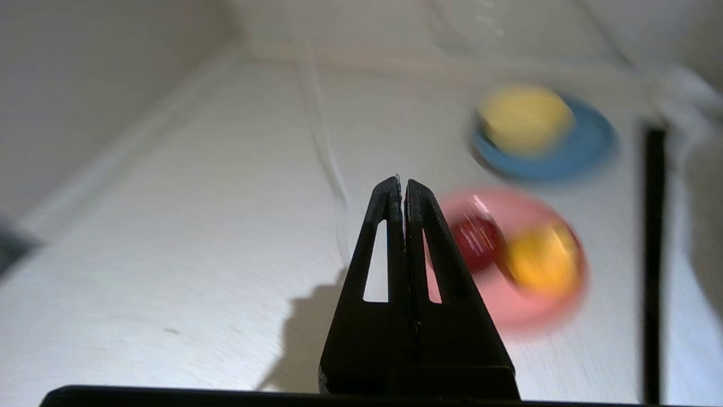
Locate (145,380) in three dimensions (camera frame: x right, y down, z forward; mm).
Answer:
(-232, 183, 392)

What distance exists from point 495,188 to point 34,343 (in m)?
0.60

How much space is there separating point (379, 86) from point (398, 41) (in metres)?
0.11

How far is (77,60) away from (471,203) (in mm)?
635

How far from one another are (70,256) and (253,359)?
1.119 ft

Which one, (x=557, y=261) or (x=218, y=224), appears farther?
(x=218, y=224)

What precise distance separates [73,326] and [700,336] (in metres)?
0.68

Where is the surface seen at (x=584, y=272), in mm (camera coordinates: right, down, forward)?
(238, 66, 386)

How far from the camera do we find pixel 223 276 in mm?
461

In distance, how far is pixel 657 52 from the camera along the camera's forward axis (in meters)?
0.54

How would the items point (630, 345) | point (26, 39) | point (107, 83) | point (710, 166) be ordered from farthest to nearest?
point (107, 83)
point (26, 39)
point (710, 166)
point (630, 345)

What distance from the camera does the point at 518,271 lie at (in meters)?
0.38

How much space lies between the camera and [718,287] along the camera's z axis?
1.166ft

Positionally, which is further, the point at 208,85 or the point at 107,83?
the point at 208,85

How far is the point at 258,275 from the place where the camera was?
0.46 m

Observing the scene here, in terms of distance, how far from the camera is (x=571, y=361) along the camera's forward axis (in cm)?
34.3

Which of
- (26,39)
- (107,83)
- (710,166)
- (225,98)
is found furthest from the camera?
(225,98)

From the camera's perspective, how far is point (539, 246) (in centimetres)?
37.5

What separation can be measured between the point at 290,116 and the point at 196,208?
225mm

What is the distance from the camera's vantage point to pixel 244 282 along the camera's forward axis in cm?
45.1

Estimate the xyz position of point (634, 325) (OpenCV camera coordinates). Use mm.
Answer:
(266, 112, 352)

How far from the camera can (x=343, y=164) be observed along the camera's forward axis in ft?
1.79
